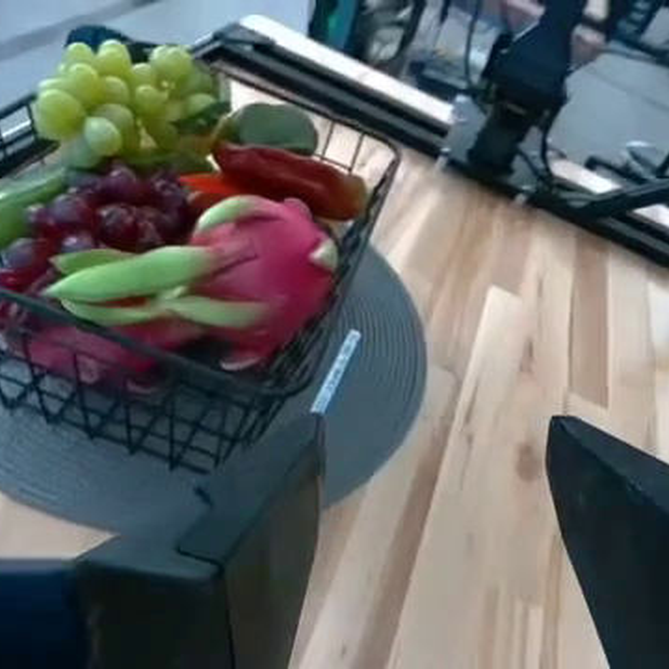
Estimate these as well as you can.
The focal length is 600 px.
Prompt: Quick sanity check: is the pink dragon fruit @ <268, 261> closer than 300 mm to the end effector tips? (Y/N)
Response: Y

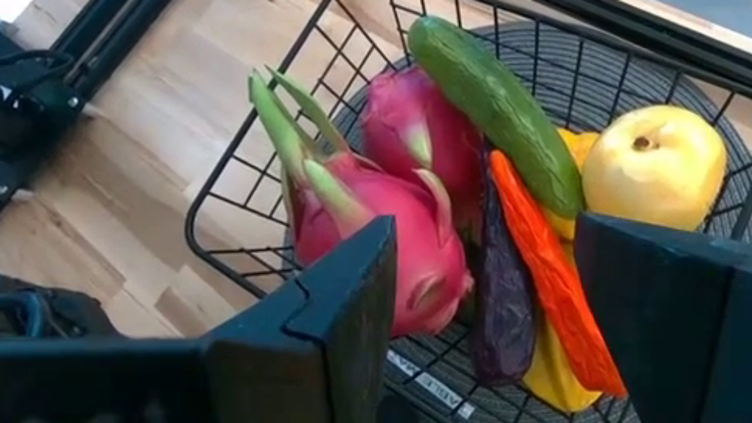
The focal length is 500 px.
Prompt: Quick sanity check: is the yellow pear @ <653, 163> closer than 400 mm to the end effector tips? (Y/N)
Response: Y

